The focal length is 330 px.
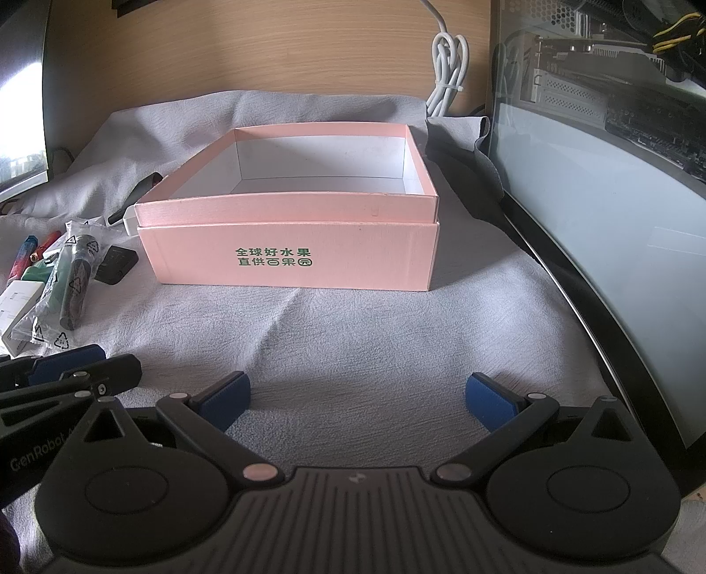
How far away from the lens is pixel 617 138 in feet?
0.417

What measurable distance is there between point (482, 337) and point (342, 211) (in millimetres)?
106

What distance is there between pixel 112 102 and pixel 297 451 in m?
0.539

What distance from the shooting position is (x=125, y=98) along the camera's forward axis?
0.325m

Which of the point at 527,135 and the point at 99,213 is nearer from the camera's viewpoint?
the point at 527,135

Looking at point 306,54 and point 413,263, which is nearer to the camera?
point 413,263

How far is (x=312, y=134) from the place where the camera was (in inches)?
12.73

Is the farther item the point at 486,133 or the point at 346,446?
the point at 486,133

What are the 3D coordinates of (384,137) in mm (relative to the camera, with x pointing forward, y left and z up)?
(324, -28, 173)

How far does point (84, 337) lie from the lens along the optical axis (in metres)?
0.172

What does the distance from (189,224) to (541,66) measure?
0.981 ft

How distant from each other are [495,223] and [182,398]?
0.281 meters

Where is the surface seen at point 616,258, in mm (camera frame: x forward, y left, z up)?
(143, -146, 23)

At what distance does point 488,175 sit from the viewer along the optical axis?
0.290m

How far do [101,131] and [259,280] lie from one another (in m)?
0.394

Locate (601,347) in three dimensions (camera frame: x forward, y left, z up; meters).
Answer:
(0.146, -0.136, -0.027)

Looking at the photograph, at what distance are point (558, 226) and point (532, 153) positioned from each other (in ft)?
0.246

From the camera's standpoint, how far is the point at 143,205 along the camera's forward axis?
0.177 m

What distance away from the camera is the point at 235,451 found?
6.2 centimetres

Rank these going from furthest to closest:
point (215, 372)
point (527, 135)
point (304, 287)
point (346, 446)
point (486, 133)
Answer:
point (486, 133)
point (527, 135)
point (304, 287)
point (215, 372)
point (346, 446)

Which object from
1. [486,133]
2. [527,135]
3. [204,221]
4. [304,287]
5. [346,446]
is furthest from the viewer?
[486,133]

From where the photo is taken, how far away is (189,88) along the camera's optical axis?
1.096ft

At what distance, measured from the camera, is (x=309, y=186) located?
0.334 metres
